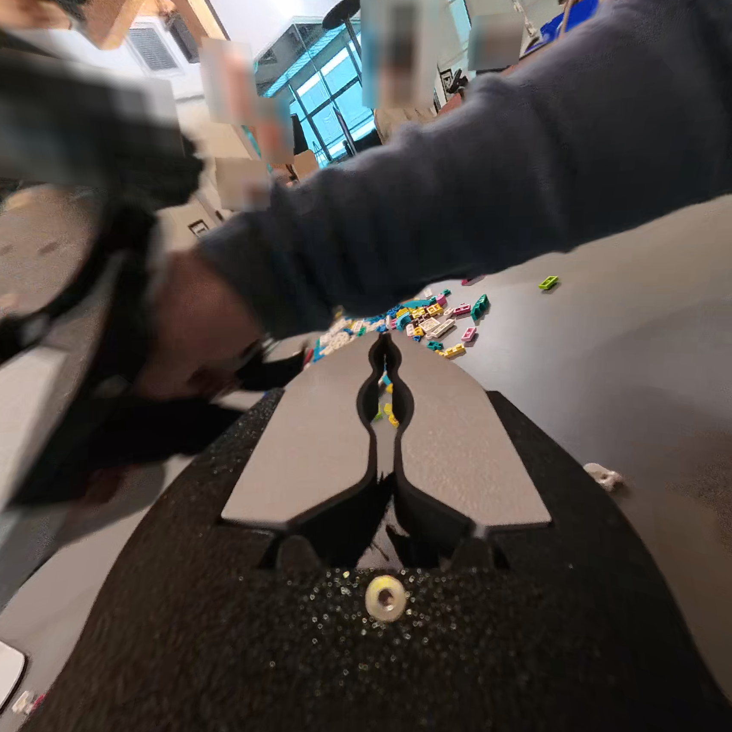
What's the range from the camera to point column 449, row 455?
7.6 cm.
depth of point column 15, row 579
10.6 cm.
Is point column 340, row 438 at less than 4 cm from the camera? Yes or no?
No.
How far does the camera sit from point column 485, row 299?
31.8 cm.
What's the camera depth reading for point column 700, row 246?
23.5 cm.
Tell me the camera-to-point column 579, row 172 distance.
12.5 cm.
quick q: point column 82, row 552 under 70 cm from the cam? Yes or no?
Yes.
